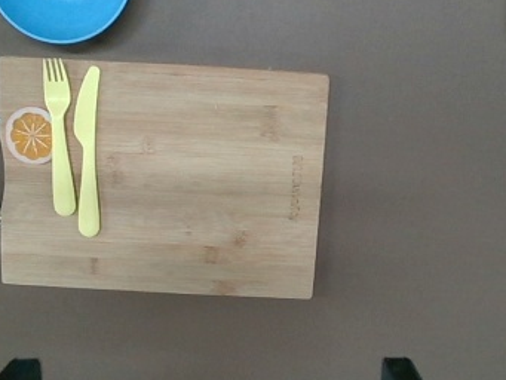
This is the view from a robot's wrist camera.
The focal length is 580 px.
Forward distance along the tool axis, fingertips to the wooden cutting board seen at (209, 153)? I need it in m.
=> About 0.43 metres along the axis.
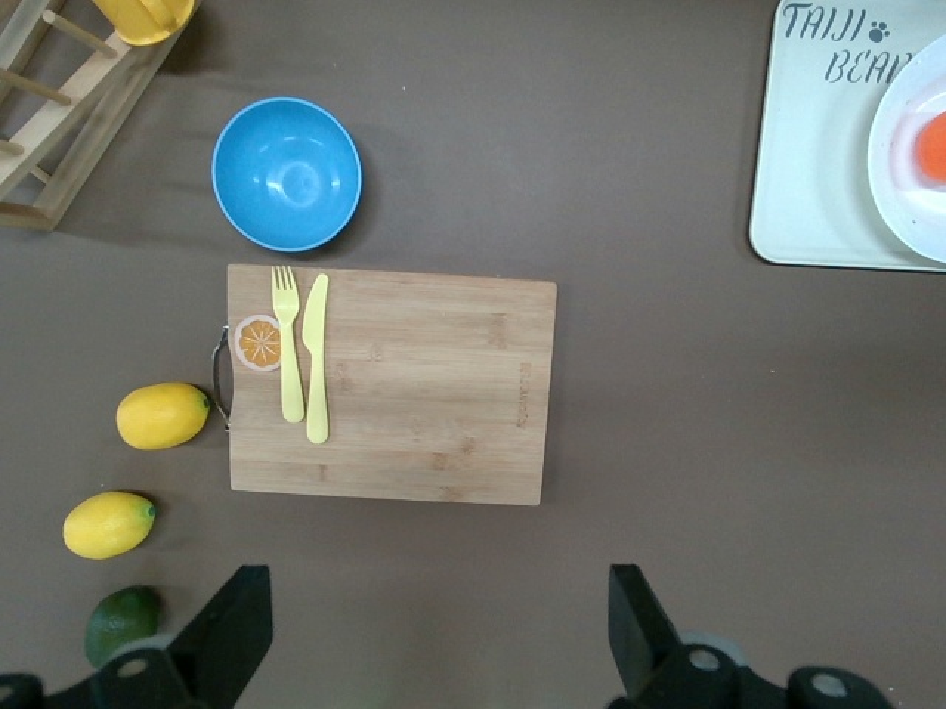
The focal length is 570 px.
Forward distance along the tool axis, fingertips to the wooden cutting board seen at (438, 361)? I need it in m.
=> About 0.43 metres along the axis.
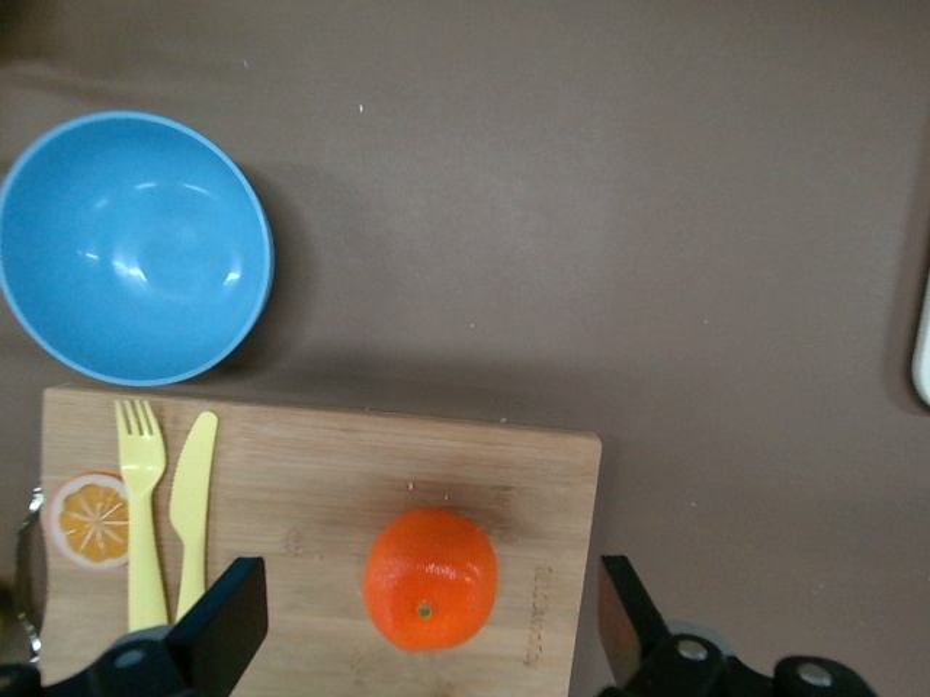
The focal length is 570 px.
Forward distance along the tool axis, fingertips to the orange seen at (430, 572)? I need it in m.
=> About 0.12 metres along the axis.
